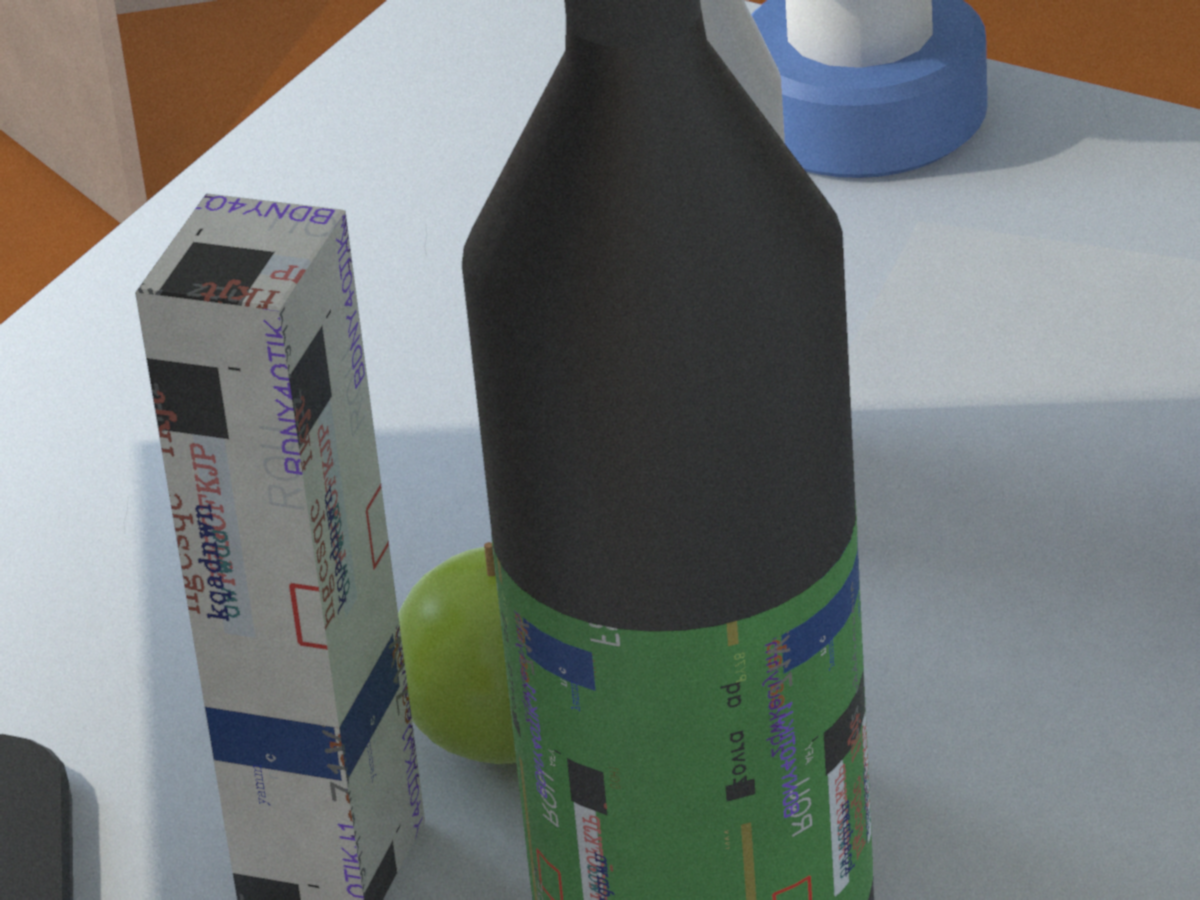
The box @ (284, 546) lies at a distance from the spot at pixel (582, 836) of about 107 mm.
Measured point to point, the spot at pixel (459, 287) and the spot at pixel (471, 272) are 421 mm apart.
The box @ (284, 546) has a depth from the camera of 1052 mm.
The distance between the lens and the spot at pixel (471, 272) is 953 mm.
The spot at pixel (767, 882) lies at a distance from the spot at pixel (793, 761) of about 36 mm.
